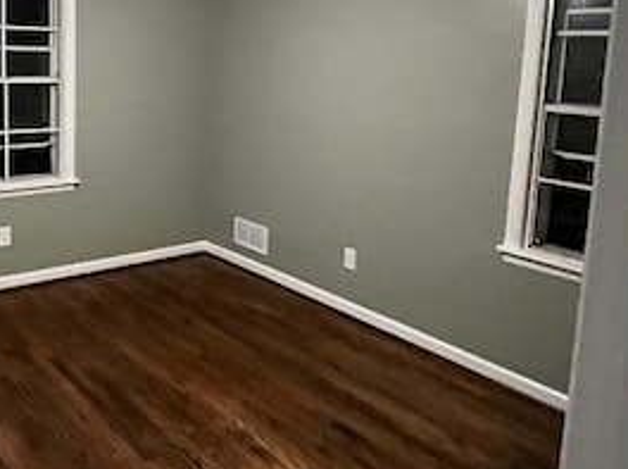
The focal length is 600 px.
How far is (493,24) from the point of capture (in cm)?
309

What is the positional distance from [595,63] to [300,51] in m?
1.62

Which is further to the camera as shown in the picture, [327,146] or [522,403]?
[327,146]

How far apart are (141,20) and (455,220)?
239 centimetres

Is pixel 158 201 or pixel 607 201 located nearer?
pixel 607 201

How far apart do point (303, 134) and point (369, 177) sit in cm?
56

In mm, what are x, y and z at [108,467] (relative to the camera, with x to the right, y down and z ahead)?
(-788, 858, 2294)

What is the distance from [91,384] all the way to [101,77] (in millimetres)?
2057

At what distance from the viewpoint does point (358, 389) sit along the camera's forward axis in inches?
124

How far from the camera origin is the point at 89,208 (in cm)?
397

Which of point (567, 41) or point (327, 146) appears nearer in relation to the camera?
point (567, 41)

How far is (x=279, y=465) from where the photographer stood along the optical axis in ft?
8.18

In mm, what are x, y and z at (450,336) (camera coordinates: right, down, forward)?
(651, 493, 3559)

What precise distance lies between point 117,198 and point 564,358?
274cm

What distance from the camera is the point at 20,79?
11.2 feet

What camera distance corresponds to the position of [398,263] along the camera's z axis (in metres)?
3.68

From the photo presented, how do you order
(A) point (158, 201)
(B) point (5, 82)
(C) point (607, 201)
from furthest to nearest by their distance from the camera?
(A) point (158, 201)
(B) point (5, 82)
(C) point (607, 201)

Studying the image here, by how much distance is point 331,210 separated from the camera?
3936 millimetres

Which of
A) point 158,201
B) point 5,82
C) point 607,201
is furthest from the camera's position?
point 158,201

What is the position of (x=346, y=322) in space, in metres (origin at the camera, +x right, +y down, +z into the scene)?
(0.14, 0.49, 3.89)

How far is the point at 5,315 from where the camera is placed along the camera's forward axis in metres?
3.33

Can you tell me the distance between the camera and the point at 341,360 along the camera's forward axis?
11.2 feet

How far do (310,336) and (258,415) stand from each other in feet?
2.92
